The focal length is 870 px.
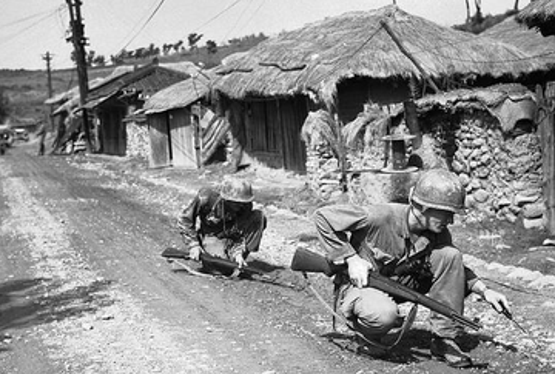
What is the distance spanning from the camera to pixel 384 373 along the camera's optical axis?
6001mm

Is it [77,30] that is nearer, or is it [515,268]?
[515,268]

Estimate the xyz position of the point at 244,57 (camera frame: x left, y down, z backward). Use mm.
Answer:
(1014, -3957, -26380)

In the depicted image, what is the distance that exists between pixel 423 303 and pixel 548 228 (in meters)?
6.67

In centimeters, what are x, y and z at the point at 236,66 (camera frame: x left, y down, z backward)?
(124, -366, -2626)

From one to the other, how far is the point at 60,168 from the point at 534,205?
28.2 metres

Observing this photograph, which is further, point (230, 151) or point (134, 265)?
point (230, 151)

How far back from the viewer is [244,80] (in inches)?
967

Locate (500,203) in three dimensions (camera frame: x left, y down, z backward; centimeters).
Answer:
(-332, 25, -1301)

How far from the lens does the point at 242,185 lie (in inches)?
378

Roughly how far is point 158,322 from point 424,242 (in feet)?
9.80

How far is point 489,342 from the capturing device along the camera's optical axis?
6.73 metres

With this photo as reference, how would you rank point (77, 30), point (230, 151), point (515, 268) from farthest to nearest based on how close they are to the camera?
1. point (77, 30)
2. point (230, 151)
3. point (515, 268)

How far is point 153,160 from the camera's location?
35977mm

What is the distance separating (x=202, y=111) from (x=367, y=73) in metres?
15.7

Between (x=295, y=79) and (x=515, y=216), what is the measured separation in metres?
8.67

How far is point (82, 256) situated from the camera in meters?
12.5

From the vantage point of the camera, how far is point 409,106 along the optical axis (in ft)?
50.2

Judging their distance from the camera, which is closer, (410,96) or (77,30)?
(410,96)

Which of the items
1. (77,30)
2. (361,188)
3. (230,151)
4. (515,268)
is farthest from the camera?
(77,30)

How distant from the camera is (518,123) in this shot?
12.5 m

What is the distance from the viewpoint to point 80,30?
167 ft

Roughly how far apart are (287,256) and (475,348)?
5573mm
